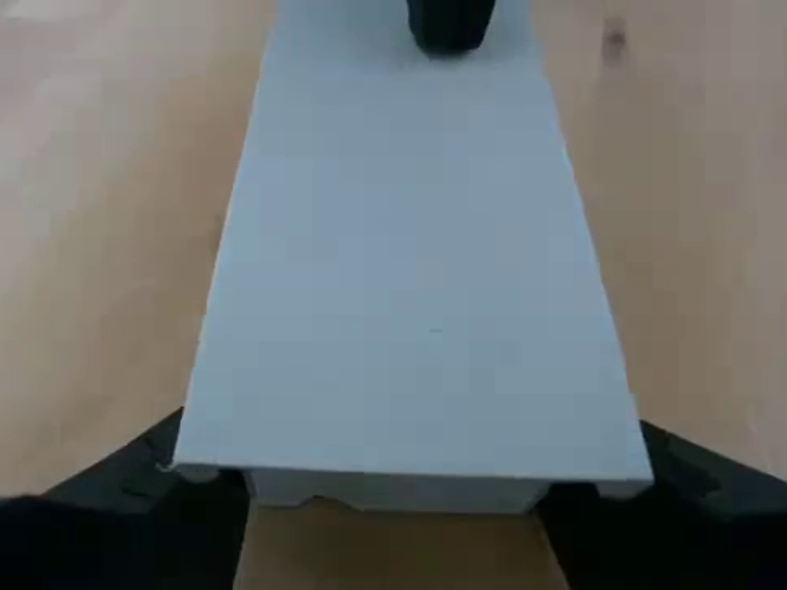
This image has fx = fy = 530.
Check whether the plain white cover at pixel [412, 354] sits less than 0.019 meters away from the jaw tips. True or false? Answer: False
